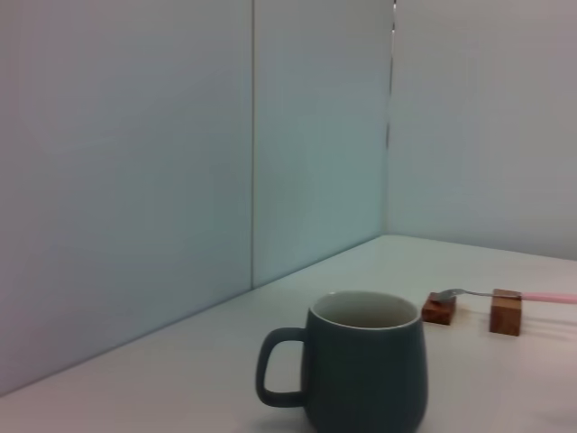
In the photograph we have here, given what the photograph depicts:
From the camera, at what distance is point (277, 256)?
0.738 meters

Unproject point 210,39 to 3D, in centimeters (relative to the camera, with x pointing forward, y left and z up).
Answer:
(58.8, 7.6, 19.1)

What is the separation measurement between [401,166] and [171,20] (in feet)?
1.820

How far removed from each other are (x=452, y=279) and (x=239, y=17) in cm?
43.5

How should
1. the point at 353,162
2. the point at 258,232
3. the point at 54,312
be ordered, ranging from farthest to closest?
the point at 353,162 → the point at 258,232 → the point at 54,312

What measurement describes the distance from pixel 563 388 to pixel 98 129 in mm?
453

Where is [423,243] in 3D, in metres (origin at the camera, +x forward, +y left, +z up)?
(0.951, -0.243, -0.042)

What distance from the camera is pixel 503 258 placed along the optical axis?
2.806ft

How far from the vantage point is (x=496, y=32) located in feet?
2.870

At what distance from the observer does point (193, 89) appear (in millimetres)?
576

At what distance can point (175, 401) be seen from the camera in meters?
0.436

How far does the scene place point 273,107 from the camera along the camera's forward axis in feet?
2.267

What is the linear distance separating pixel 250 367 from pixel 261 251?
0.233m

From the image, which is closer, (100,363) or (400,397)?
(400,397)

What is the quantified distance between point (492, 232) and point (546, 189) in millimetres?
107

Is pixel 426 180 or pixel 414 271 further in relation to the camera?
pixel 426 180

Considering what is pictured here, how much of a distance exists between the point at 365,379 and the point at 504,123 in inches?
26.31

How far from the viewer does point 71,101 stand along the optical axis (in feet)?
1.530

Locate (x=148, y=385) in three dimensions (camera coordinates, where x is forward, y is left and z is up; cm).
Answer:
(46.2, 11.2, -14.0)

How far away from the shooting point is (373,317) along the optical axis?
401 millimetres

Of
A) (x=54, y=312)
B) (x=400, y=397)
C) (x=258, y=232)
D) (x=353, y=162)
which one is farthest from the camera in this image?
(x=353, y=162)

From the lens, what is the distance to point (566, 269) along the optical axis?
0.801m

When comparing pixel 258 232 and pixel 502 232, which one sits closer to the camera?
pixel 258 232
